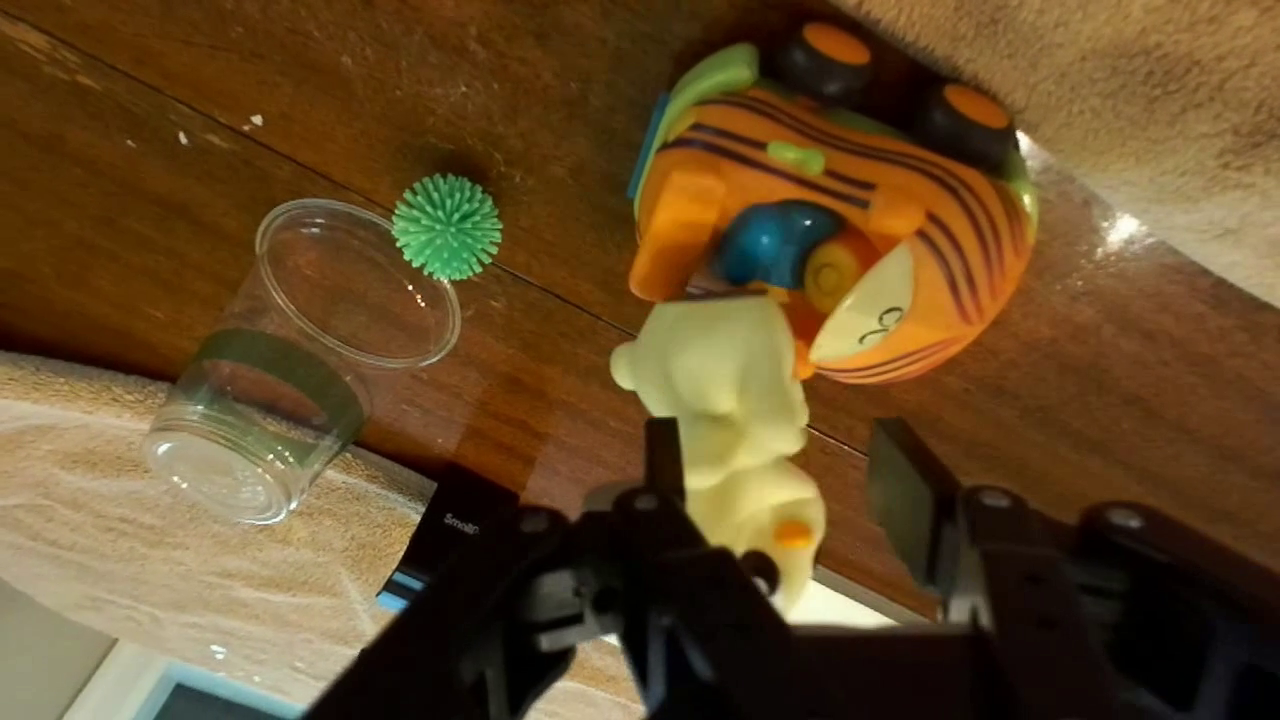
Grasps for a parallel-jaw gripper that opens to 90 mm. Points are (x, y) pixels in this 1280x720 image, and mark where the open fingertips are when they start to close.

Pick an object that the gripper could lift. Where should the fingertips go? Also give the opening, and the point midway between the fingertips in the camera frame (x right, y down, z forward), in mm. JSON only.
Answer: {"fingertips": [[390, 160], [524, 257]], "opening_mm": 60, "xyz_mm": [-71, -59, 281]}

